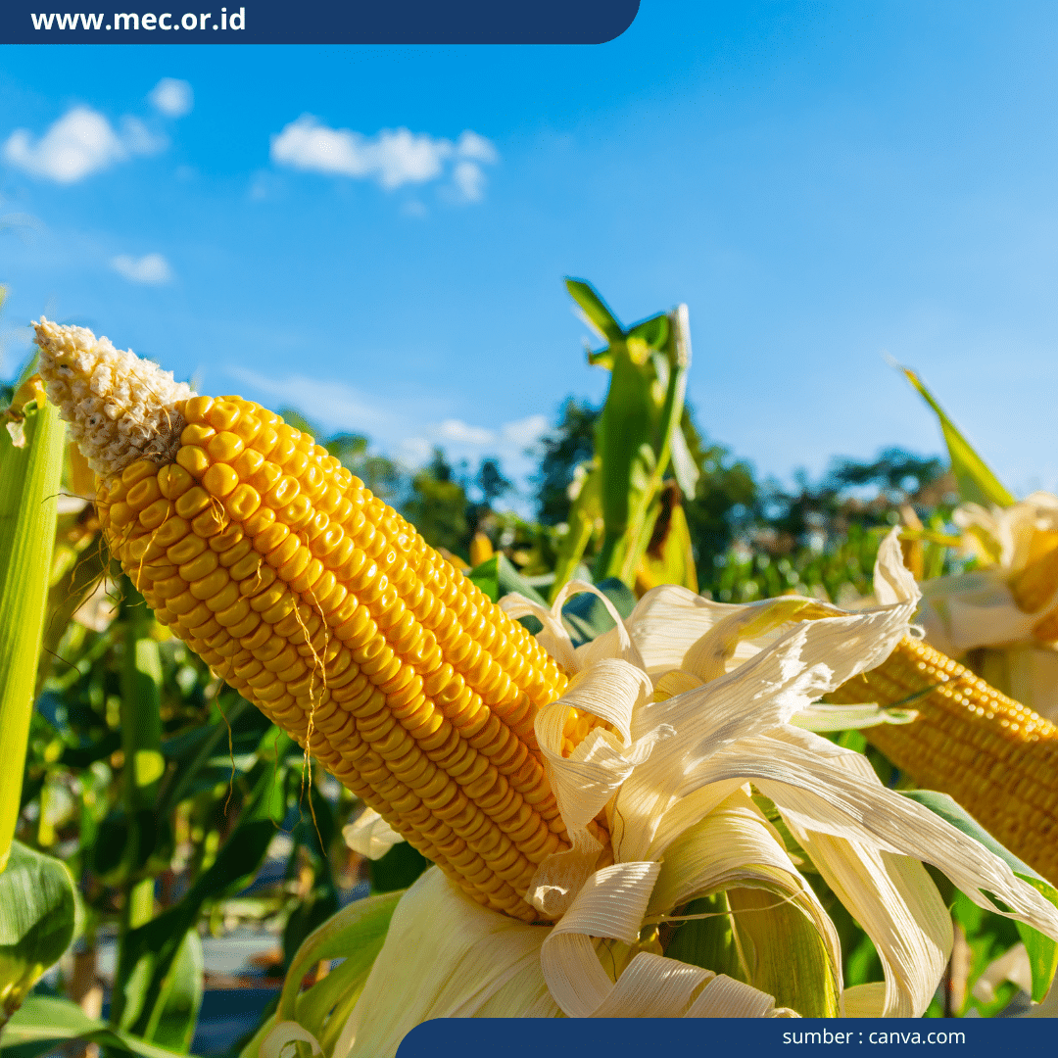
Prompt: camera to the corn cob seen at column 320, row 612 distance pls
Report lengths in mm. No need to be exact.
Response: 247

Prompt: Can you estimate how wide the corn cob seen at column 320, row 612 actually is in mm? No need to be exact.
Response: 52

